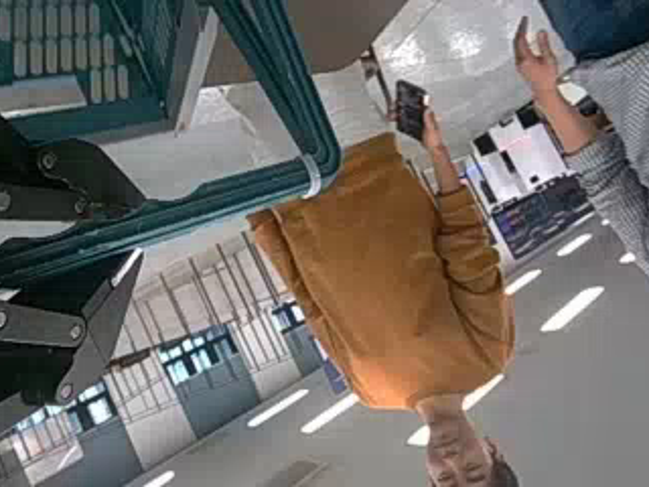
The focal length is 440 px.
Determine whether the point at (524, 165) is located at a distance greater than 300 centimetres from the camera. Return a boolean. True
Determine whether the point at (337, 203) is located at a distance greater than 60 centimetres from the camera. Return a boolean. True
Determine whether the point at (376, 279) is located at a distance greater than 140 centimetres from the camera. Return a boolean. False
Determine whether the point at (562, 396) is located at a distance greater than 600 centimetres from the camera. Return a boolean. False
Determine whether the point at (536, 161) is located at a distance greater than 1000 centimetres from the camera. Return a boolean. False
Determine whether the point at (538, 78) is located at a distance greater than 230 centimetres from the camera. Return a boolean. False
